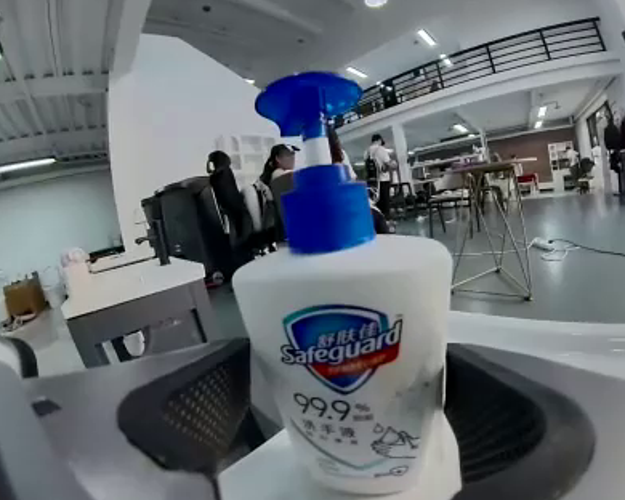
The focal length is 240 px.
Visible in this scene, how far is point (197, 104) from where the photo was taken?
10.099ft

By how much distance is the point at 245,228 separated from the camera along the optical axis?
187.2 cm

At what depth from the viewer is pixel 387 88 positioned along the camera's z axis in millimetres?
5662

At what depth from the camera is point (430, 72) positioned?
15.330ft

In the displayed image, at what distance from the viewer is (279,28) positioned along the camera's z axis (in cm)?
512.3

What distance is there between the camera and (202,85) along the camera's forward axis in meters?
3.110

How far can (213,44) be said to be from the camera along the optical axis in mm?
5109

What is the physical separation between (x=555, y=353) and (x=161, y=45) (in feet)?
15.153

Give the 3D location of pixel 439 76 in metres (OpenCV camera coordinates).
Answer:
(2.989, -4.176, 4.458)

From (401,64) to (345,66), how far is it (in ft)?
6.309

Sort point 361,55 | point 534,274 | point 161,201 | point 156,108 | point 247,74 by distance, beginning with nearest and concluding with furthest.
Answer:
point 534,274 → point 161,201 → point 156,108 → point 361,55 → point 247,74

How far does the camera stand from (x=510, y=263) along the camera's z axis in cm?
128.8

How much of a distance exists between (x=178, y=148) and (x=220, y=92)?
1.238 metres

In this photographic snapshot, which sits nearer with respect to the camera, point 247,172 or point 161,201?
point 161,201

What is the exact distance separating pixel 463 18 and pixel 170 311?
7332 millimetres

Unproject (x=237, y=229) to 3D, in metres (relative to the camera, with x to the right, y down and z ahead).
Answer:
(-0.590, -0.152, 1.897)

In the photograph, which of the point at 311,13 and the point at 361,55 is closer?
the point at 311,13

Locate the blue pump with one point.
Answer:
(329, 215)
